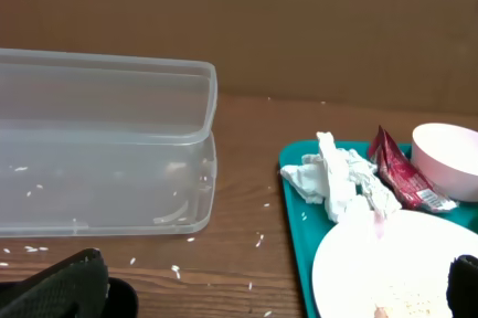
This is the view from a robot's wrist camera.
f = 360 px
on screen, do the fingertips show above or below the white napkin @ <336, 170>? Below
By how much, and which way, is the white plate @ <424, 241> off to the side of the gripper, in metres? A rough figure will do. Right: 0.13 metres
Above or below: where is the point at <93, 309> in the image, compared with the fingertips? Below
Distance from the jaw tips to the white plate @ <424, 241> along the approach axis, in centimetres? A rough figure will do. ~18 centimetres
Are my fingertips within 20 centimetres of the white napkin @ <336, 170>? No
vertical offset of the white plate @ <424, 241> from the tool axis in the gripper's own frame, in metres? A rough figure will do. Down: 0.15 metres
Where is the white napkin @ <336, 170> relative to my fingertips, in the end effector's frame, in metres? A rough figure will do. Right: 0.05 metres, down: 0.10 metres, forward: 0.22 metres
